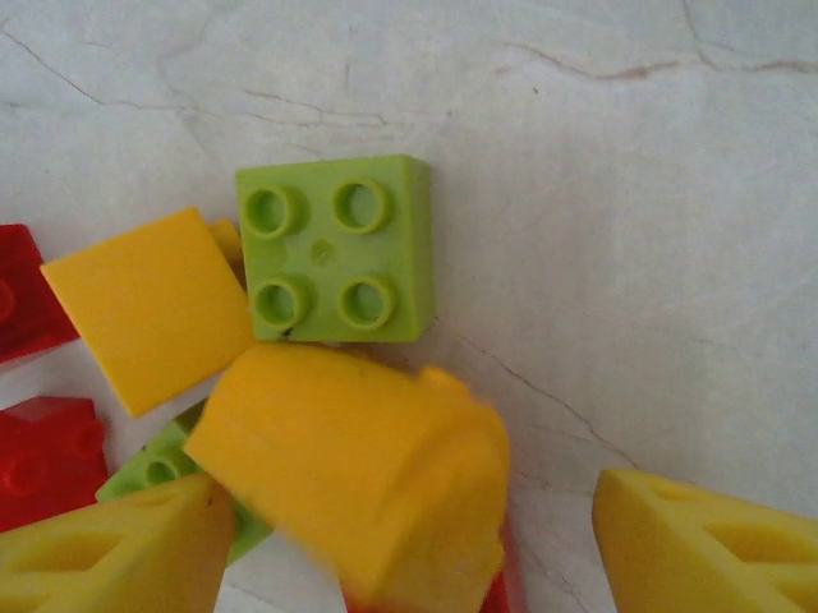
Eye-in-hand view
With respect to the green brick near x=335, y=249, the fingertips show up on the right side of the frame.
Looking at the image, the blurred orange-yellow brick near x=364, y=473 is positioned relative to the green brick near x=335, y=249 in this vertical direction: down.
